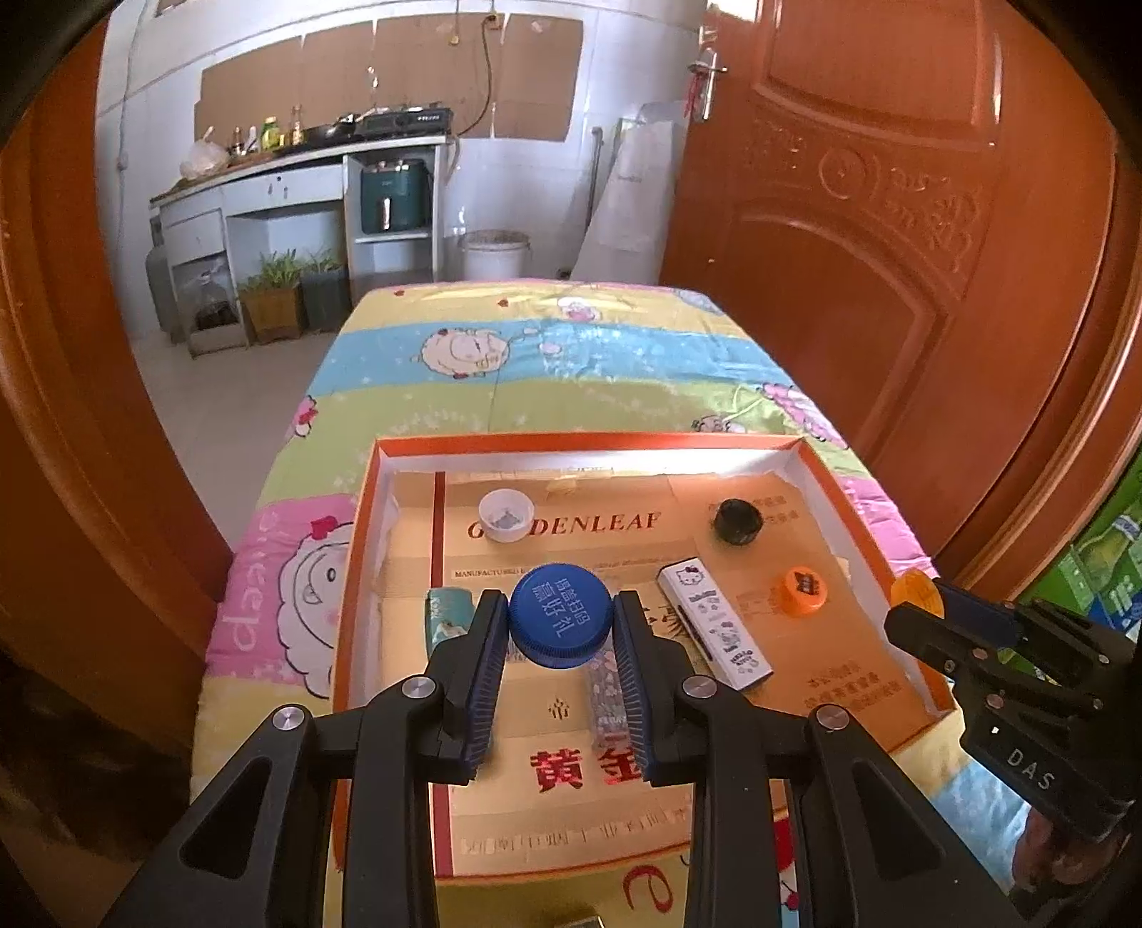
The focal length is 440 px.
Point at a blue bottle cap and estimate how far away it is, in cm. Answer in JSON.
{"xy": [561, 629], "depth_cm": 11.5}
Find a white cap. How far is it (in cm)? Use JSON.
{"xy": [504, 515], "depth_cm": 24.2}
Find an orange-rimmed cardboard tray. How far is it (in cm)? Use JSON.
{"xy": [571, 441], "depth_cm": 26.9}
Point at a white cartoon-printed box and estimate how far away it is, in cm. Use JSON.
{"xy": [714, 625], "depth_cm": 20.0}
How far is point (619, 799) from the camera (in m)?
0.142
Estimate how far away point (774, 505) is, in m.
0.284
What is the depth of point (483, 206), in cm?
165.0
